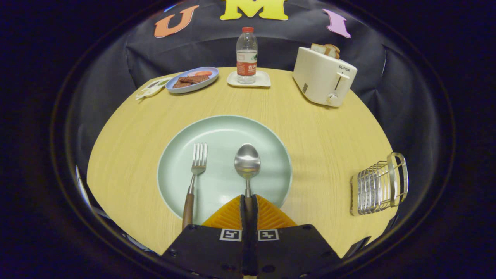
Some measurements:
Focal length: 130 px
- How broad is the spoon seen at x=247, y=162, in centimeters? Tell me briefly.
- The spoon seen at x=247, y=162 has a width of 4.4 cm.
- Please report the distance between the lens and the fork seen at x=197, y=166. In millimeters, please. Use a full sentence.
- In camera coordinates, the fork seen at x=197, y=166 has a depth of 180 mm.
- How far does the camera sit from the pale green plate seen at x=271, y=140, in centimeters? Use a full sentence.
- Looking through the camera, the pale green plate seen at x=271, y=140 is about 20.4 cm away.
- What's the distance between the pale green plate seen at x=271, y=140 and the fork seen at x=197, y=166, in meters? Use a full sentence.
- A string stretched from the pale green plate seen at x=271, y=140 to the fork seen at x=197, y=166 would measure 0.131 m.
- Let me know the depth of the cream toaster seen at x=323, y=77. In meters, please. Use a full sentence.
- The camera is separated from the cream toaster seen at x=323, y=77 by 0.226 m.
